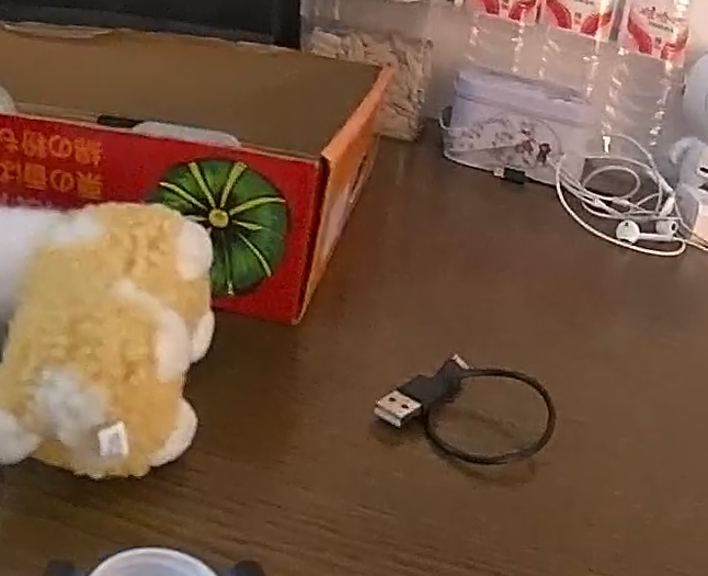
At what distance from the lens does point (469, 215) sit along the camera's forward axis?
1.643 ft

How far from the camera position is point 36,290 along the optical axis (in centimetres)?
23.2

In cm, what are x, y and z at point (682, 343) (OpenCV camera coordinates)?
(17.3, 2.4, 40.1)

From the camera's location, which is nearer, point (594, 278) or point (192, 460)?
point (192, 460)

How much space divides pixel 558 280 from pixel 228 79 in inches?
9.72

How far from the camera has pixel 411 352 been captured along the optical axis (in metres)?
0.337

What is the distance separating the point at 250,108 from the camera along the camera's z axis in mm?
529

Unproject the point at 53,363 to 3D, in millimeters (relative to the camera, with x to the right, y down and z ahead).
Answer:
(-80, 20, 208)

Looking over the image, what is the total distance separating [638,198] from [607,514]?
0.364 m

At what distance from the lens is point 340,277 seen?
1.281ft

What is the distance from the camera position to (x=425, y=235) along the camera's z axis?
0.457 meters

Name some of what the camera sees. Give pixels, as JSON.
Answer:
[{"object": "short black USB cable", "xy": [469, 410]}]

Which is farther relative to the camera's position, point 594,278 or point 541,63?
point 541,63

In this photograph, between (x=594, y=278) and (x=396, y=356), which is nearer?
(x=396, y=356)

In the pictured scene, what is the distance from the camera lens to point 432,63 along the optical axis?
634 millimetres

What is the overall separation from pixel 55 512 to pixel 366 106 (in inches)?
9.77

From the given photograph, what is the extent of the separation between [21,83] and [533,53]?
0.399 meters

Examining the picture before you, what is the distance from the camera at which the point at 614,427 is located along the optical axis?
0.317m
